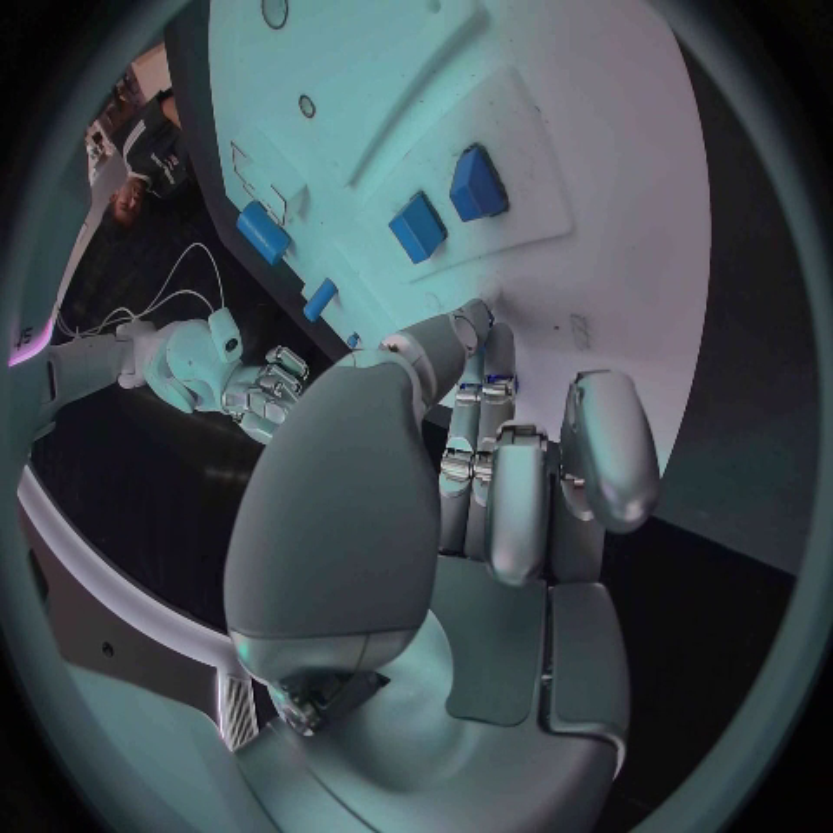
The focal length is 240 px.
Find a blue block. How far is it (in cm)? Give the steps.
Location: (417, 226)
Opposite edges: (405, 207), (433, 251)
Size in the image = √((433 − 405)² + (251 − 207)²) = 52 px
True size ≈ 2.1 cm
Distance from the camera = focal length × true size / size in the image = 240 × 2.1 / 52 = 9.7 cm
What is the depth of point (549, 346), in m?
0.13
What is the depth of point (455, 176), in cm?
6.9
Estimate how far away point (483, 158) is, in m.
0.07
